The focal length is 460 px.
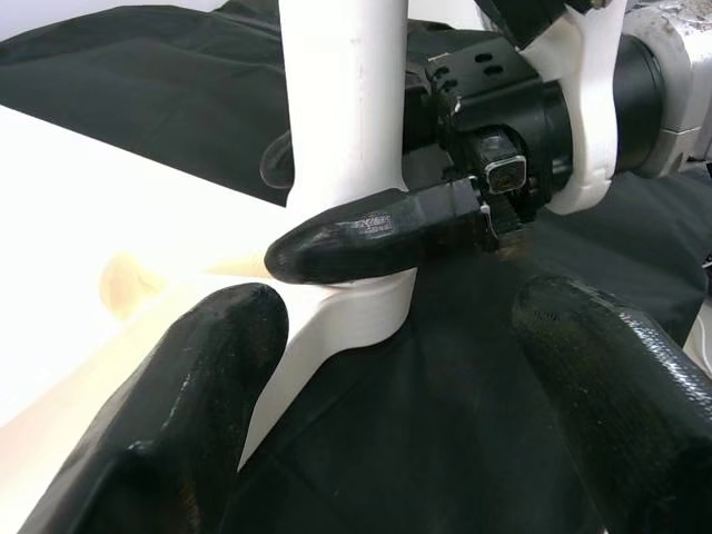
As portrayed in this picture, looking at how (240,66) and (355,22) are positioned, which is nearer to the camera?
(355,22)

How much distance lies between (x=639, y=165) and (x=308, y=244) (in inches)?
4.49

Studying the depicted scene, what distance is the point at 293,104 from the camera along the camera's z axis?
5.90 inches

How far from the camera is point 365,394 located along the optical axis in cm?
19.5

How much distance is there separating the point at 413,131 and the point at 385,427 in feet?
0.39

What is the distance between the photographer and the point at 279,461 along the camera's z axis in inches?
6.92

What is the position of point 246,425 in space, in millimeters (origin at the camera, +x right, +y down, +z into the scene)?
(-19, 28, 78)

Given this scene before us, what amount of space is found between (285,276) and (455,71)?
8.8cm

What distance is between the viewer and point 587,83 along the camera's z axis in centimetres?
12.6

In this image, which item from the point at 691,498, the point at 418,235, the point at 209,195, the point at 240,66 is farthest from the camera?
the point at 240,66

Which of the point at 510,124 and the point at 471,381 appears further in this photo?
the point at 471,381

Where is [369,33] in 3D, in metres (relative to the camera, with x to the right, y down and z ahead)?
(0.003, -0.067, 0.130)

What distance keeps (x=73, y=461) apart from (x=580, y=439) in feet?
0.24

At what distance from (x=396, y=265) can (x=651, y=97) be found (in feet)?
0.31

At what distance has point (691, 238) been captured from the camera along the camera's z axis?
0.27 metres

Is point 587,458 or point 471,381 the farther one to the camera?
point 471,381

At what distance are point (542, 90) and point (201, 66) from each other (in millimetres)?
313

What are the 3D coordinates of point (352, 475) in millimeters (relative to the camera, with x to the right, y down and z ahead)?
(-2, 81, 172)

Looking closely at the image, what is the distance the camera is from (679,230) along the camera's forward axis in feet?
0.90

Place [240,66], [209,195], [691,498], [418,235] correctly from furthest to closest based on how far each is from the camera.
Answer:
[240,66] > [209,195] > [418,235] > [691,498]

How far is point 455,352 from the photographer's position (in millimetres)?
209

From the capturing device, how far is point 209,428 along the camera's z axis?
0.208 ft

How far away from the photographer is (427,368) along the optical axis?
20.4 cm
